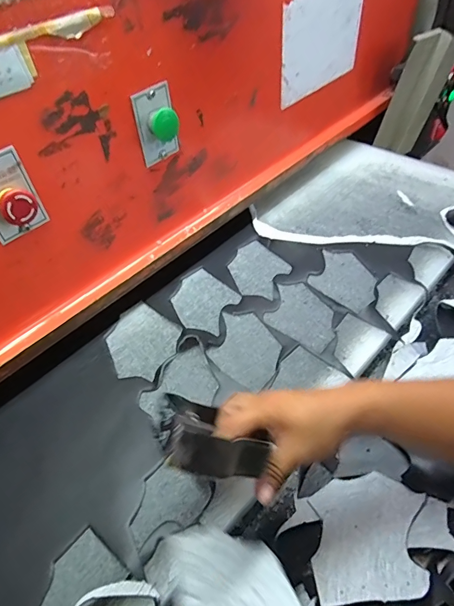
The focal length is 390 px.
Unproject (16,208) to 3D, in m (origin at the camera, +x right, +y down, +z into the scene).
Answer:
(-0.219, -0.098, 0.410)

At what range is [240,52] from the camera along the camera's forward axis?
0.586 metres

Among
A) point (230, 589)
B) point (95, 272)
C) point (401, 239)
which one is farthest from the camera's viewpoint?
point (401, 239)

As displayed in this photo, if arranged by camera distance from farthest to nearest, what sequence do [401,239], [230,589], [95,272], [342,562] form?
[401,239] → [95,272] → [342,562] → [230,589]

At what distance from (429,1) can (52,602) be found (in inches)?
49.95

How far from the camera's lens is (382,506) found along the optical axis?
0.417m

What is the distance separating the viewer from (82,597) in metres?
0.354

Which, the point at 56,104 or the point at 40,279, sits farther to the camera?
the point at 40,279

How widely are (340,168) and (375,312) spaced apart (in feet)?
1.363

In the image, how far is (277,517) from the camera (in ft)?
1.431

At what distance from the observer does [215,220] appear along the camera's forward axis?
677 mm

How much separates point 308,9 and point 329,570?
0.776m

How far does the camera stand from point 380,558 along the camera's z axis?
0.380 meters

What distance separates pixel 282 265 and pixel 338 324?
0.151m

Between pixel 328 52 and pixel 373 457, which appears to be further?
pixel 328 52

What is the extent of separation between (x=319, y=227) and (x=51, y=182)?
478mm

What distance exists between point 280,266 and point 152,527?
0.437m

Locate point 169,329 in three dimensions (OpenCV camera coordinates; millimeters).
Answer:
(-88, 41, 594)

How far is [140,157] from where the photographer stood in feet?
1.728

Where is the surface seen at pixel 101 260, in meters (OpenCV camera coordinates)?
(-0.177, -0.060, 0.554)

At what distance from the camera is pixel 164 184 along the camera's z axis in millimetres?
582

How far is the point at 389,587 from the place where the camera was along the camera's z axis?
35.8cm

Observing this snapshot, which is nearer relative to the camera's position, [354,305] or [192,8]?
[192,8]
